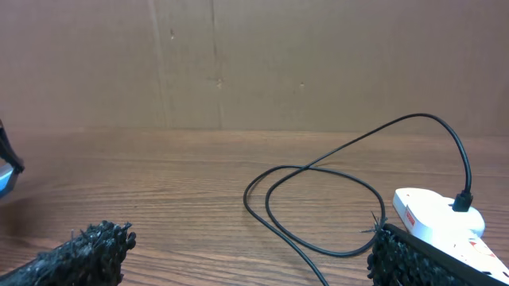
Q1. How deep is the white adapter at (449, 229) relative to the fingertips, in the gripper's pointing direction? Roughly is fine. Don't use digits.
A1. Thirteen centimetres

Q2. Left or right: where is the white adapter at (449, 229) relative to the jaws?
A2. Right

